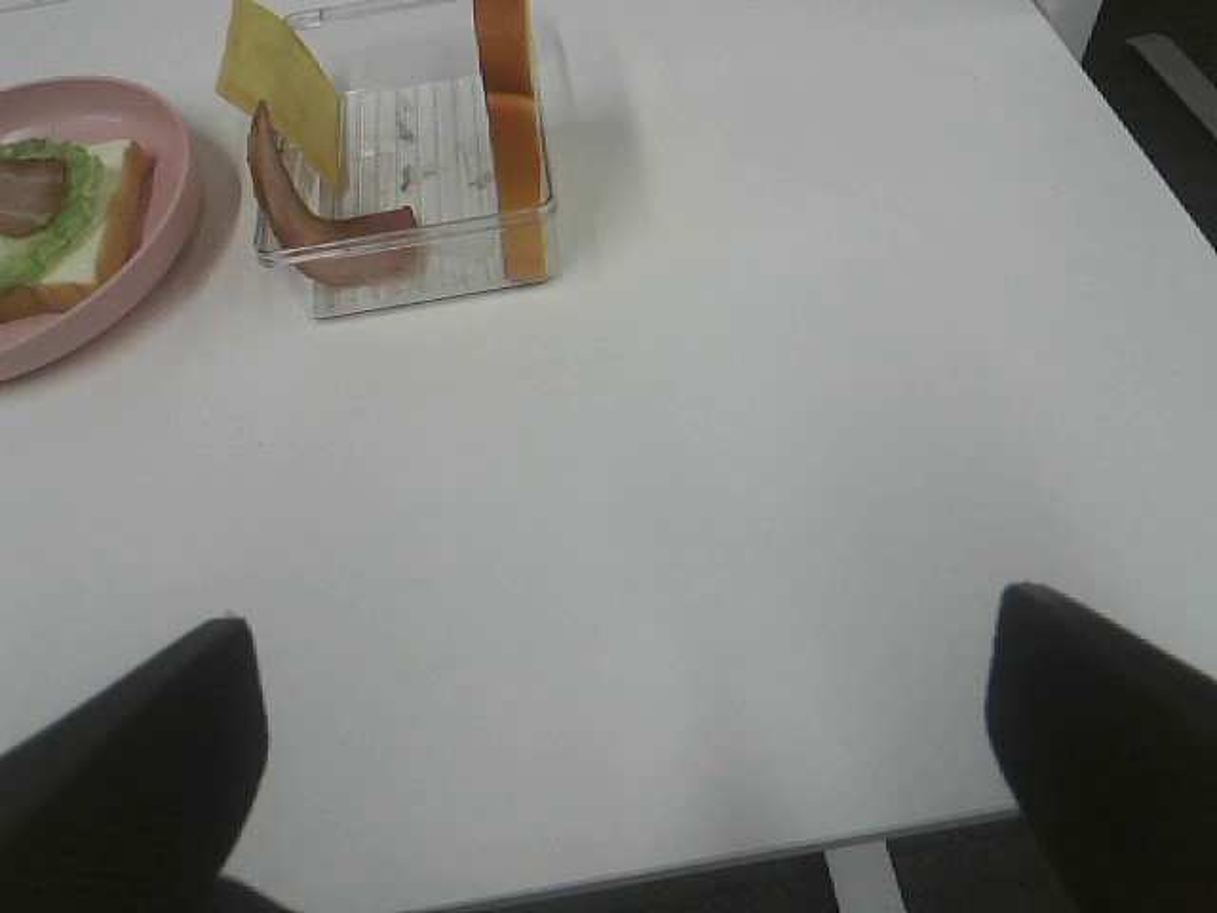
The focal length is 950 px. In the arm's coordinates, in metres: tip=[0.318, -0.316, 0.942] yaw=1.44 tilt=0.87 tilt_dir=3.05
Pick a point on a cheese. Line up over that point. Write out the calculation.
Cheese: at (269, 65)
Spot straight below the gripper: (622, 839)
Offset right in the image ≈ -0.168 m
Offset up in the image ≈ 0.346 m
Image right, in the arm's axes = (cos(yaw), sin(yaw)) = (cos(1.44), sin(1.44)) = (0.130, 0.991)
Image up, in the arm's axes = (-sin(yaw), cos(yaw)) = (-0.991, 0.130)
Move = offset right × image right + offset up × image up = -0.168 × (0.130, 0.991) + 0.346 × (-0.991, 0.130) = (-0.365, -0.122) m
New position = tip + move = (0.318, -0.316) + (-0.365, -0.122) = (-0.047, -0.438) m
Length of the move = √((-0.365)² + (-0.122)²) = 0.385 m
Lined up before the move (within 0.02 m)? 0.385 ≥ 0.02, so no
